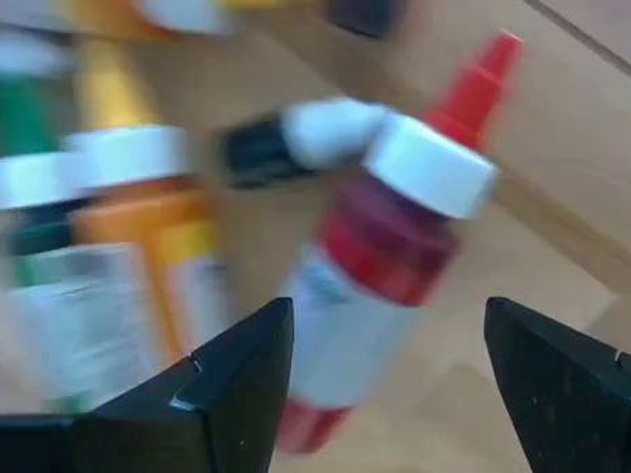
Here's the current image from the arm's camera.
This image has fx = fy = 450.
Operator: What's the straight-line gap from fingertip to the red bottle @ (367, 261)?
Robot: about 1.8 centimeters
